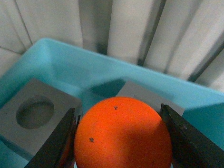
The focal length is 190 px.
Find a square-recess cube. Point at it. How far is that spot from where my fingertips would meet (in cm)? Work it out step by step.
Where the fingertips would meet: pixel (110, 111), depth ~ 10.0 cm
Square-recess cube: pixel (143, 92), depth ~ 27.6 cm
Ahead = object depth - fingertip depth = 27.6 - 10.0 = 17.6 cm
Right of the fingertips ~ 6.1 cm
Down from the fingertips ~ 1.3 cm
Straight-line distance = sqrt(ahead**2 + right**2 + down**2) = sqrt(17.6**2 + 6.1**2 + 1.3**2) = 18.7 cm
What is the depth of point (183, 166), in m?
0.076
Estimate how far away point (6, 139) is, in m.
0.227
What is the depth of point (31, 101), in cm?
27.0
